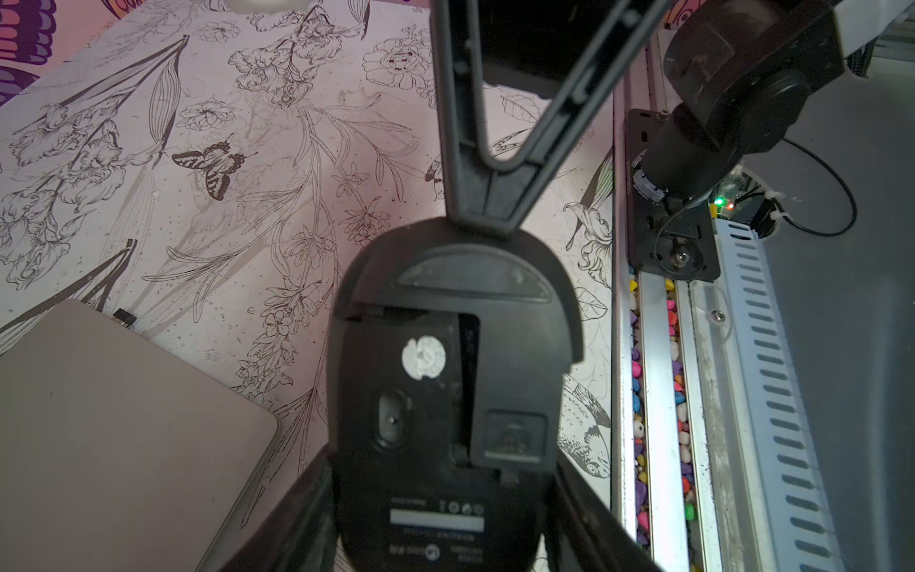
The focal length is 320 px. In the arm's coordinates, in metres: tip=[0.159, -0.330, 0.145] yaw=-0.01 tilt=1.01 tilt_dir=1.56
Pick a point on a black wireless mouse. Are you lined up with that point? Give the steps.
Black wireless mouse: at (446, 377)
Going straight down, the gripper lands at: (443, 462)
Offset right in the picture ≈ 0.001 m
Offset up in the picture ≈ 0.014 m
Picture right, in the arm's axes = (cos(yaw), sin(yaw)) = (cos(-0.01), sin(-0.01)) = (1.000, -0.010)
Picture up, in the arm's axes = (-sin(yaw), cos(yaw)) = (0.010, 1.000)
Move = offset right · picture right + offset up · picture up = 0.001 · (1.000, -0.010) + 0.014 · (0.010, 1.000) = (0.001, 0.014) m
New position = tip + move = (0.159, -0.330) + (0.001, 0.014) = (0.160, -0.316) m
Length of the move = √(0.001² + 0.014²) = 0.014 m
Lined up (within 0.02 m)? 0.014 < 0.02, so yes
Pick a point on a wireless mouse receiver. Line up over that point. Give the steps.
Wireless mouse receiver: at (125, 318)
Going straight down, the gripper lands at: (443, 462)
Offset right in the picture ≈ -0.247 m
Offset up in the picture ≈ 0.098 m
Picture right, in the arm's axes = (cos(yaw), sin(yaw)) = (cos(-0.01), sin(-0.01)) = (1.000, -0.010)
Picture up, in the arm's axes = (-sin(yaw), cos(yaw)) = (0.010, 1.000)
Move = offset right · picture right + offset up · picture up = -0.247 · (1.000, -0.010) + 0.098 · (0.010, 1.000) = (-0.246, 0.100) m
New position = tip + move = (0.159, -0.330) + (-0.246, 0.100) = (-0.087, -0.230) m
Length of the move = √((-0.246)² + 0.100²) = 0.266 m
Already lined up (within 0.02 m)? 0.266 ≥ 0.02, so no
